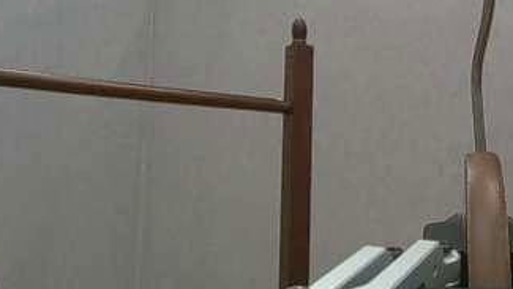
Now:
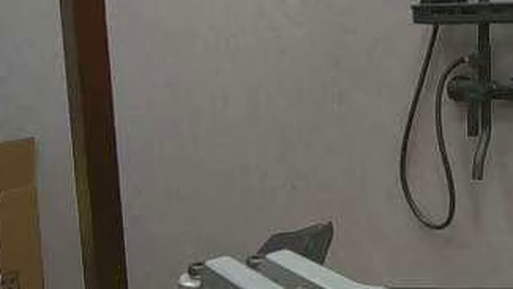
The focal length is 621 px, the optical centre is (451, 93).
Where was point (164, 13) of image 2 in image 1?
[334, 237]
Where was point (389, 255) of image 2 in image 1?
out of view
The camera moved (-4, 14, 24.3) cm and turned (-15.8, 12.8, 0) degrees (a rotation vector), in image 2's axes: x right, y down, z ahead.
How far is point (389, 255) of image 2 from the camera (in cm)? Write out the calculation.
Match in image 1: out of view, so can't triangulate
Estimated depth ~ 152.1 cm
